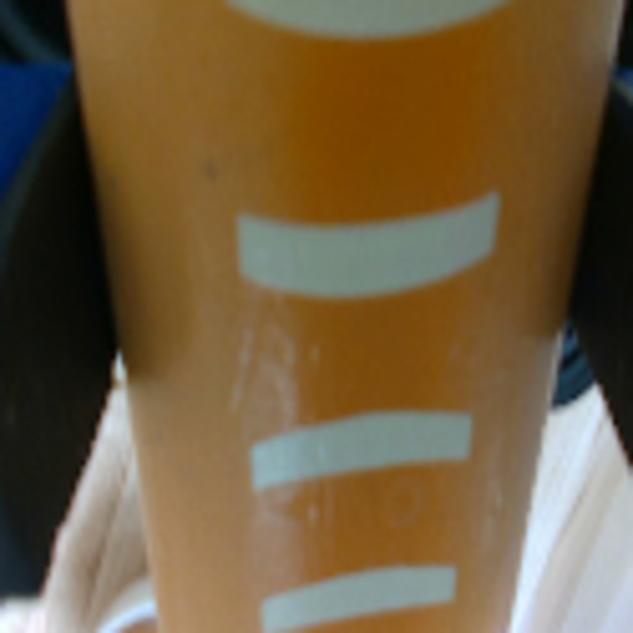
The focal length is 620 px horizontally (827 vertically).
Tell me the distance from the viewpoint to the spot at pixel (539, 524). Report lengths in m. Tell me briefly.
Depth: 0.407m.
Check which of the spot at pixel (610, 534) and the spot at pixel (63, 605) is farther from the camera. Tell me briefly.
The spot at pixel (610, 534) is farther.
Tell me the distance from the viewpoint to the spot at pixel (574, 478). Report lengths in m. Tell me briefly.
It's 0.403m away.
What is the depth value of the spot at pixel (559, 595)? Report lengths in m. Tell me briefly.
Its depth is about 0.423m.
Depth of the spot at pixel (98, 569) from the viewer? Report lengths in m. Tell me briefly.
That's 0.347m.
Please give distance of the spot at pixel (539, 524) from the spot at pixel (610, 534). Report lengths in m. Tell me briefly.
0.053m or so.
Does the spot at pixel (554, 483) fall at a range of less than 0.2m from the camera? Reply YES or NO.
NO
How far are the spot at pixel (574, 478) and the spot at pixel (63, 605) from each other? Report lengths in m. Tell me briefly.
Best guess: 0.312m.
